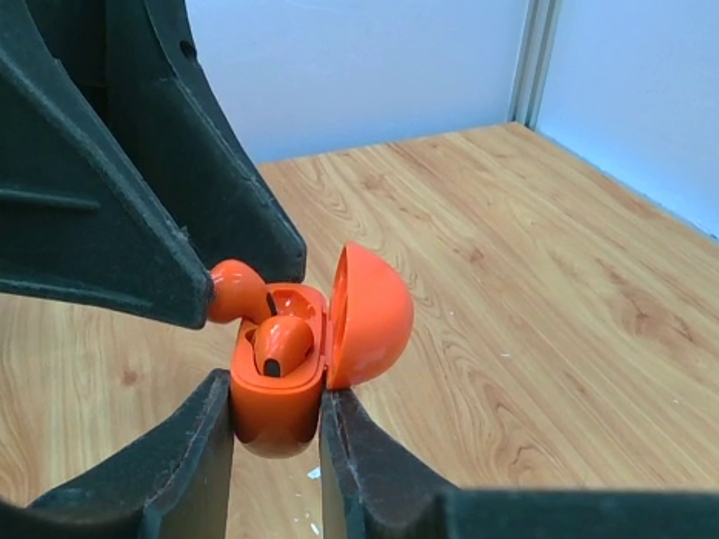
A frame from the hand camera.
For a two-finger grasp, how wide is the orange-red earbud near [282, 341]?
around 13mm
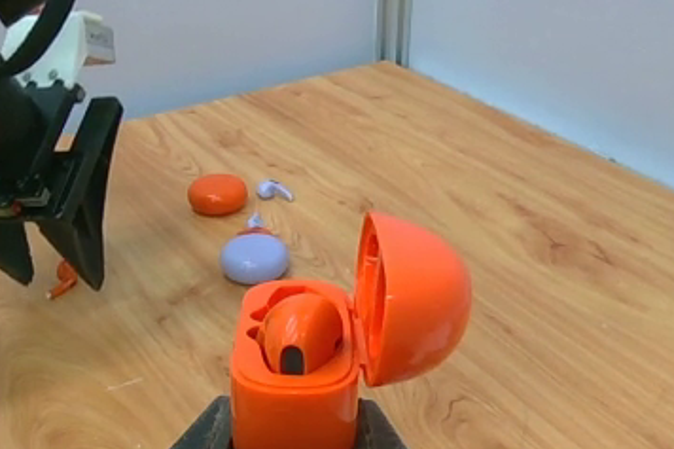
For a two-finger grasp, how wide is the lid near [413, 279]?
around 19mm
